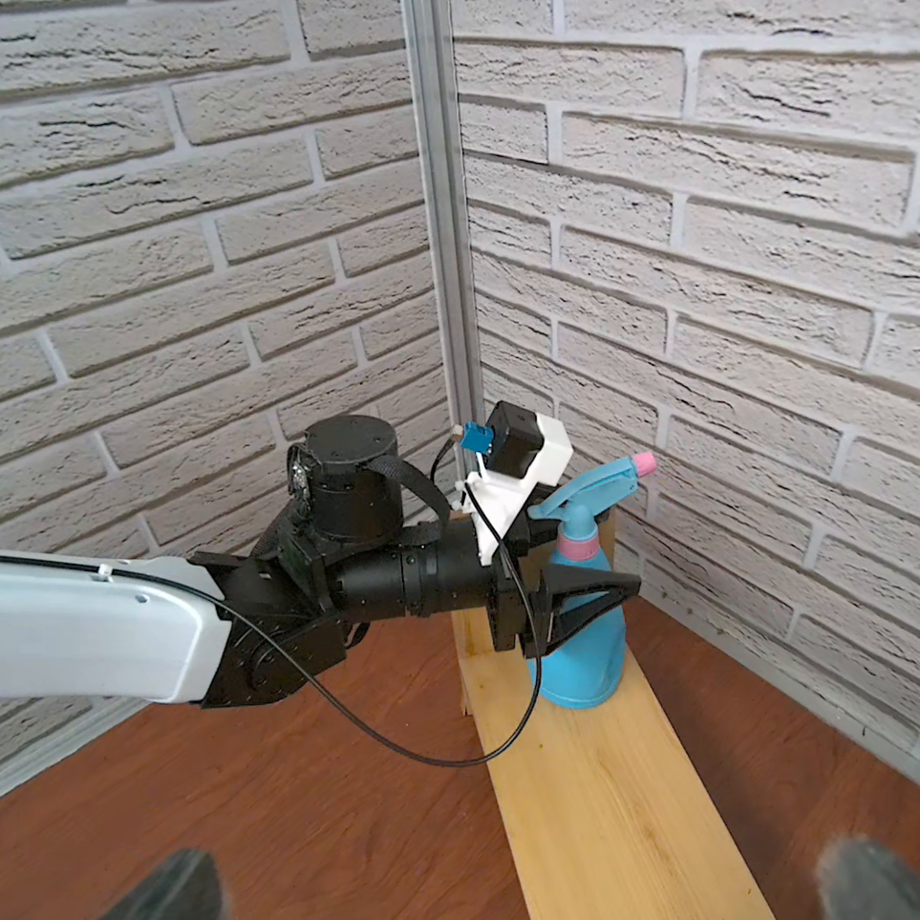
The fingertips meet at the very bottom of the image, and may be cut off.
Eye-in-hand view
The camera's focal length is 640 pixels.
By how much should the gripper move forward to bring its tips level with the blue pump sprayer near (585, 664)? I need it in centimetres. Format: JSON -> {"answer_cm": 33.9}
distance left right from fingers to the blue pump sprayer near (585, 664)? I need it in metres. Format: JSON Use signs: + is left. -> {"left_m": -0.039}
